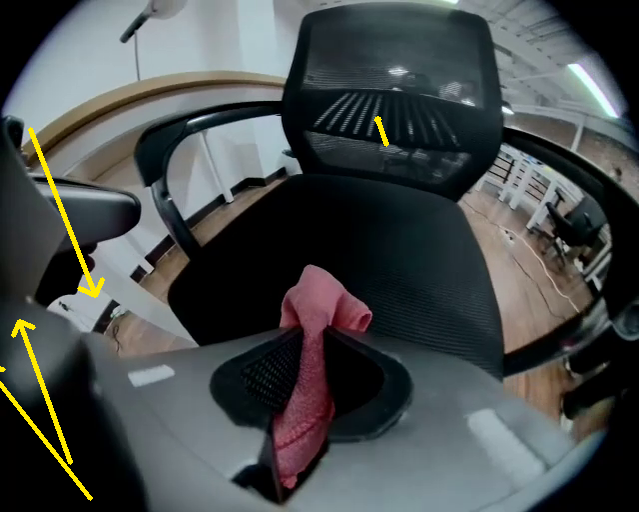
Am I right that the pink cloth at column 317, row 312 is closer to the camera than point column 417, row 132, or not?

yes

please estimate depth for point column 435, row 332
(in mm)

about 132mm

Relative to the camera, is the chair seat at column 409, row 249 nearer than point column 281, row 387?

no

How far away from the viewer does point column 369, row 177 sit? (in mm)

about 360mm

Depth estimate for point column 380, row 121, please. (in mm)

about 245mm

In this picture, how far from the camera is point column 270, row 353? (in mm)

about 67mm

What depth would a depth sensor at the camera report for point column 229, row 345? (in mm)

about 64mm

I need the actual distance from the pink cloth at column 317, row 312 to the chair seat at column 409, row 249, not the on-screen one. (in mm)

about 183mm

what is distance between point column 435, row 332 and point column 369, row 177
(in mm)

about 366mm

